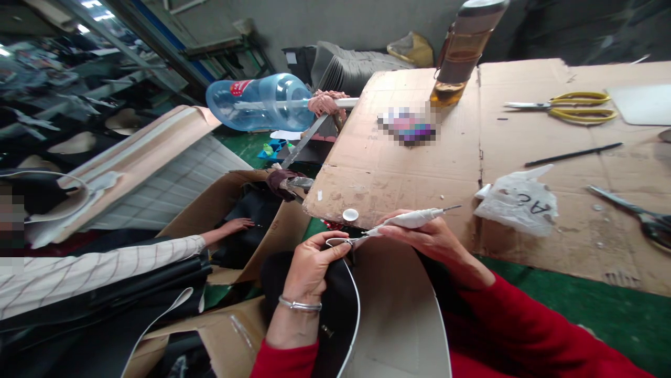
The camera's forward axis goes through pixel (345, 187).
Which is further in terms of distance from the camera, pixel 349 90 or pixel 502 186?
pixel 349 90

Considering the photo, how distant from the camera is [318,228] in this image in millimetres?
1067

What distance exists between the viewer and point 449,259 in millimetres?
225

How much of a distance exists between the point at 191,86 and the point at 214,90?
77.58 inches

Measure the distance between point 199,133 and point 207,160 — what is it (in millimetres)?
201

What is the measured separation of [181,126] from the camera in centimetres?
94.8

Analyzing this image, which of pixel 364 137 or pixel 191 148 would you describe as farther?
pixel 191 148

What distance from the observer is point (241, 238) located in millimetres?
826

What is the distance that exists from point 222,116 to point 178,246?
0.693 meters

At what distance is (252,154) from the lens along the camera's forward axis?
159.2cm

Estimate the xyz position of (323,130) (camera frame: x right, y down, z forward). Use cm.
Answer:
(-14.2, -48.8, 106.6)

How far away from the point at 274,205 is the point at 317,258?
88.9 centimetres

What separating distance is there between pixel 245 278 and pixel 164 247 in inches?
11.49

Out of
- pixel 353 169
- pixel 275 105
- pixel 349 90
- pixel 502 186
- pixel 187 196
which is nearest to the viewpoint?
pixel 502 186

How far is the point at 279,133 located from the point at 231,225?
117.2 centimetres

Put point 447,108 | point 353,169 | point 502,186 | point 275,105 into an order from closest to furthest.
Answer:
point 502,186
point 353,169
point 447,108
point 275,105

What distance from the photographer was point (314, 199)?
36.9cm

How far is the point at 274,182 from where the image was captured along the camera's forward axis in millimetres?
428

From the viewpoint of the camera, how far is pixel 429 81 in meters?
0.510

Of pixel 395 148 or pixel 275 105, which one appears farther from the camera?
pixel 275 105

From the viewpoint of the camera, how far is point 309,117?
70.5cm

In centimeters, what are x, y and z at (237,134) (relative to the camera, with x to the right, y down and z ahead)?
(-123.2, -79.1, 186.6)

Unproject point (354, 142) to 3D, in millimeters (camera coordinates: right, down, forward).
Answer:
(23, -154, 433)
